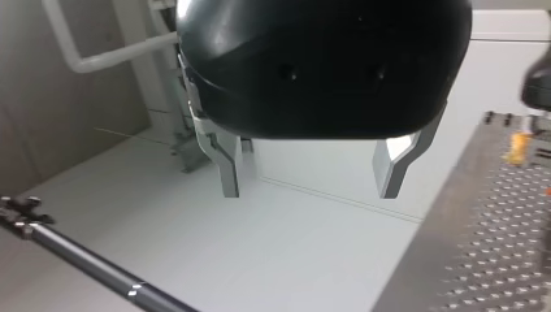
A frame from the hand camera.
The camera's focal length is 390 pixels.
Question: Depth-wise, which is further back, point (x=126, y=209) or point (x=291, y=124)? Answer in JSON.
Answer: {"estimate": "point (x=126, y=209)"}

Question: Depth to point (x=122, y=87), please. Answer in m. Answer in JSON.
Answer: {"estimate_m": 2.49}

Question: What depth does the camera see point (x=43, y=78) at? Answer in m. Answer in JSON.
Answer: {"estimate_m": 2.07}

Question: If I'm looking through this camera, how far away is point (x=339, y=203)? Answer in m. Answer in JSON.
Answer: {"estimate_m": 1.71}

